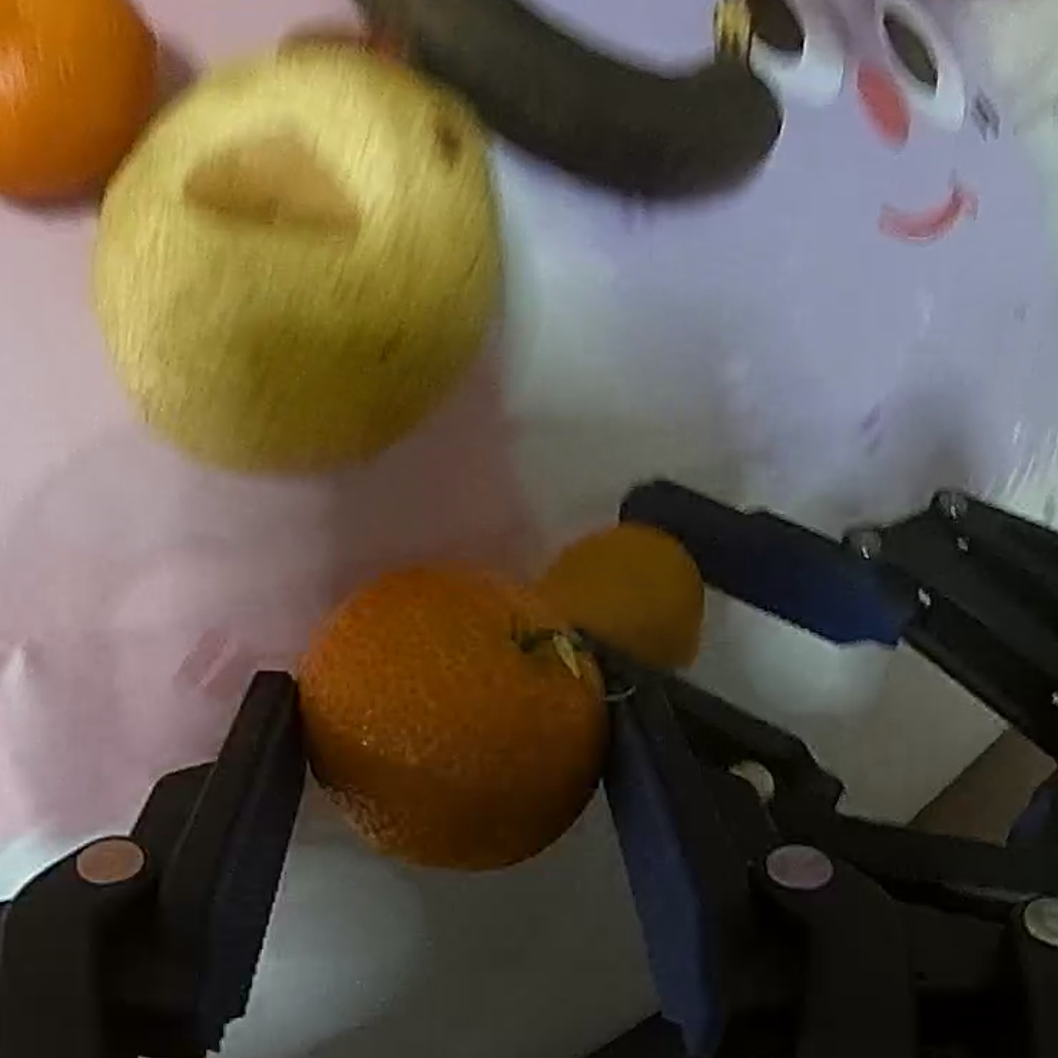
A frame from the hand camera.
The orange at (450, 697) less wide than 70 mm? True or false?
True

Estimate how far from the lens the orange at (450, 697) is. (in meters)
0.104 m

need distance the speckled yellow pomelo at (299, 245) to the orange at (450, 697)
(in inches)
2.5 in

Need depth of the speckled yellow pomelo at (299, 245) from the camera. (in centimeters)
11.9 cm

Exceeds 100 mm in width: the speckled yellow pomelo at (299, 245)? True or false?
False

